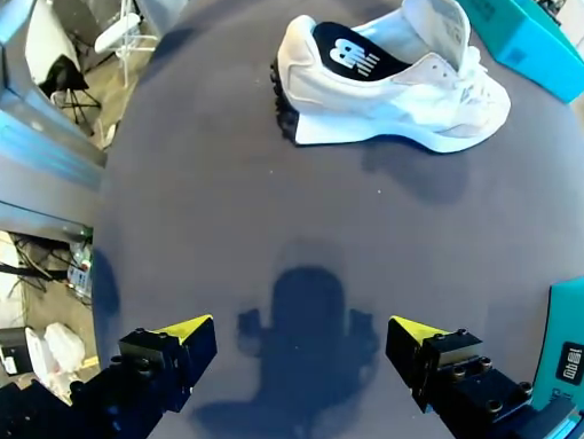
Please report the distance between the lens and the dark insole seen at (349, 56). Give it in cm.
Somewhere near 17.0 cm.
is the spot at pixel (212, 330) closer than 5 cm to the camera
No.
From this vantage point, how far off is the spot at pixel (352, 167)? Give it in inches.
About 9.2 in from the camera.
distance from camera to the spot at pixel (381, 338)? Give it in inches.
About 7.8 in.
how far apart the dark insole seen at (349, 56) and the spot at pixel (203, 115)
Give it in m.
Somewhere around 0.185 m.
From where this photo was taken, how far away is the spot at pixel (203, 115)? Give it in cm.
Depth: 26.5 cm.
